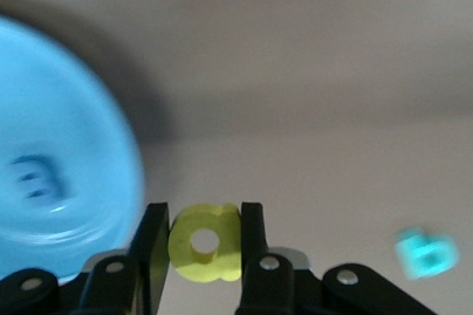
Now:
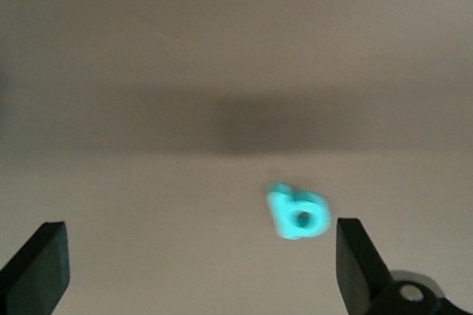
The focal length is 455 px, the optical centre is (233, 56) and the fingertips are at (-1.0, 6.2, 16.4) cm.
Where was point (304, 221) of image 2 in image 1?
[432, 261]
